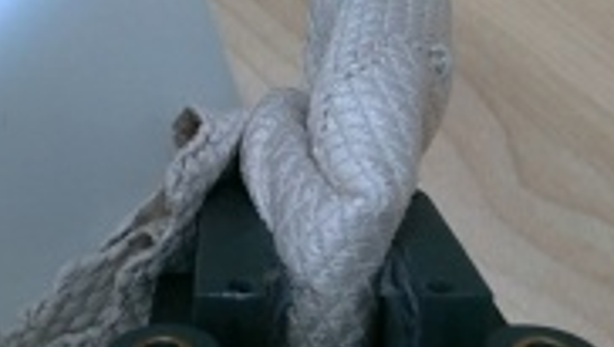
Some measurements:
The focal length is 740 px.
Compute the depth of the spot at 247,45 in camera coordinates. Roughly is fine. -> 22 cm
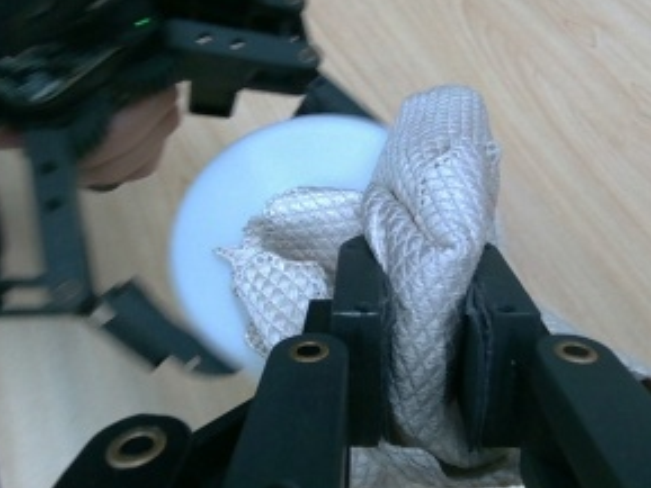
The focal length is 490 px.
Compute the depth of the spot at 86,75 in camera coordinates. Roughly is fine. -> 14 cm
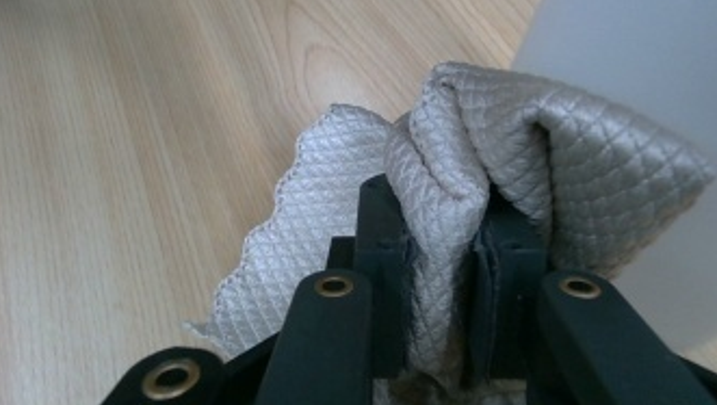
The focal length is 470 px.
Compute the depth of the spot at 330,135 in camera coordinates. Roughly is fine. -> 14 cm
